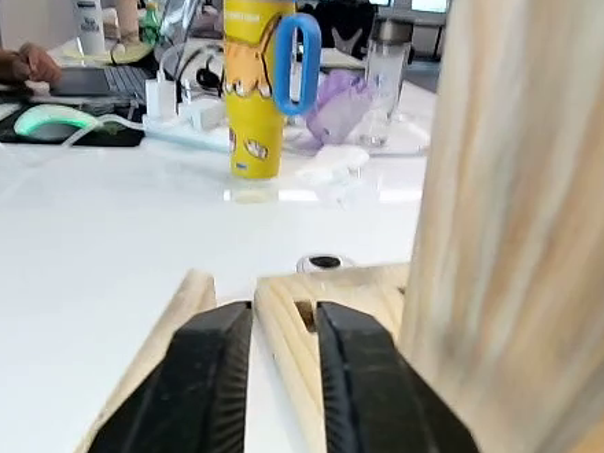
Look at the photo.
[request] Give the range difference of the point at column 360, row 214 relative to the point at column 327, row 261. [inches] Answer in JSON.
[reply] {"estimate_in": 4.4}
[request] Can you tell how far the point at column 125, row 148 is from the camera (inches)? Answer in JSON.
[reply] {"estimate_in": 24.8}
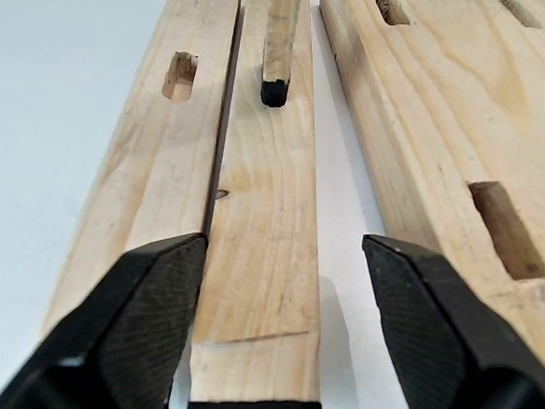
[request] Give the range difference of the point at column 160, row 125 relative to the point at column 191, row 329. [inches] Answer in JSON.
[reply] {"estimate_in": 1.6}
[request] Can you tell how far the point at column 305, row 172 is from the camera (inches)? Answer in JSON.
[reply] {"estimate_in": 4.3}
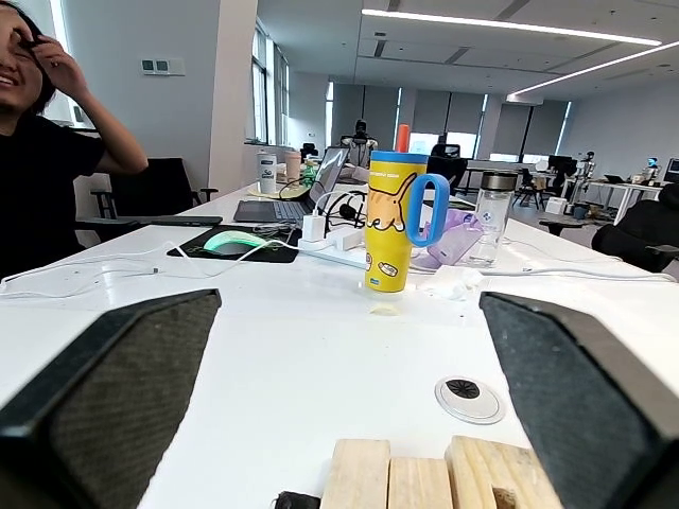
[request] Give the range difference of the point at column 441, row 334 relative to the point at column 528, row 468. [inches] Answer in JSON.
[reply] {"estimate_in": 7.6}
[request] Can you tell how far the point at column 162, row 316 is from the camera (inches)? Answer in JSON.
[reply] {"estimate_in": 2.7}
